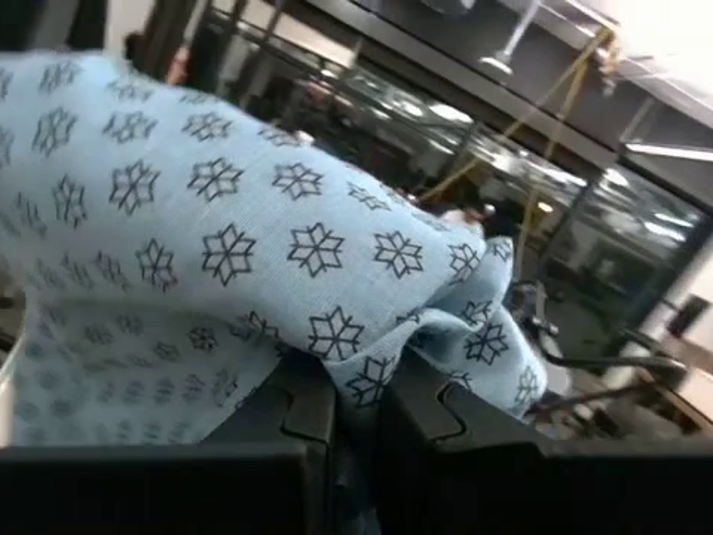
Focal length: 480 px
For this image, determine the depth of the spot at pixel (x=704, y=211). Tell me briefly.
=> Approximately 4.09 metres.
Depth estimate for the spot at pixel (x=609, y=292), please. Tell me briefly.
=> Its depth is about 4.16 metres.
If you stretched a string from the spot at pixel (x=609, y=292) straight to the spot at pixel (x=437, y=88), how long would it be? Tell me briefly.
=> Roughly 2.17 metres in a straight line.
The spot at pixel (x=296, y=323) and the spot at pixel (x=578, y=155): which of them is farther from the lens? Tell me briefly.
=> The spot at pixel (x=578, y=155) is farther.
